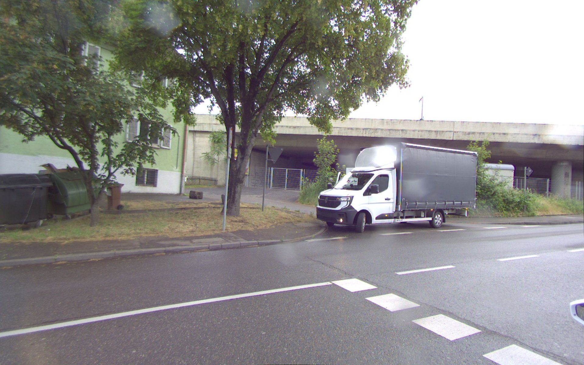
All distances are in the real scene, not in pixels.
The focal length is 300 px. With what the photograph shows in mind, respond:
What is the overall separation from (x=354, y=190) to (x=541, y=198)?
18.7 m

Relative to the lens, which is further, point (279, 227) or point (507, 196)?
point (507, 196)

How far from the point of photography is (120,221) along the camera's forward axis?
934 cm

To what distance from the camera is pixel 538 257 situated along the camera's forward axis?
22.3 ft

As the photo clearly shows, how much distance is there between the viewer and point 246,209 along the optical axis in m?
12.3

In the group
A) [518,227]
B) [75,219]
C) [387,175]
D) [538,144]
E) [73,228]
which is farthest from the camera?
[538,144]

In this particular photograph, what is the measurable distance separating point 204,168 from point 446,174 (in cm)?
2538

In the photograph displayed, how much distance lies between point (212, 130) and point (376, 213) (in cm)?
2420

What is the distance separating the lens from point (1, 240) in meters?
6.81

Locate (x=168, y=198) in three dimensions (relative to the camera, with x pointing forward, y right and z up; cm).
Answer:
(1391, -582, -62)

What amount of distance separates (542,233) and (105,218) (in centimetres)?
1468

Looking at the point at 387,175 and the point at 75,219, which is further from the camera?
the point at 387,175

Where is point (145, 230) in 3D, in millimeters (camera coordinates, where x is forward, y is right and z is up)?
(8586, -4269, -1261)

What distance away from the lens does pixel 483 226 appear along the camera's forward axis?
12.4 meters

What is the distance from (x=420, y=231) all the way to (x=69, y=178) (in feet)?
37.8

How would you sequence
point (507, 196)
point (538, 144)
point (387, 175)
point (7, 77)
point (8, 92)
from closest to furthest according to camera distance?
point (7, 77) → point (8, 92) → point (387, 175) → point (507, 196) → point (538, 144)

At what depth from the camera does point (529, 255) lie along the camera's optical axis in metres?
6.89

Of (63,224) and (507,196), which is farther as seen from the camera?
(507,196)

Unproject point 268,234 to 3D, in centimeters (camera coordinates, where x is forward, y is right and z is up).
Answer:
(886, -77, -143)

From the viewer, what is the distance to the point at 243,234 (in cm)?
880

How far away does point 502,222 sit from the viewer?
1496 cm

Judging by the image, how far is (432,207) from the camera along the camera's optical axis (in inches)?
496

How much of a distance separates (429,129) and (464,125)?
124 inches
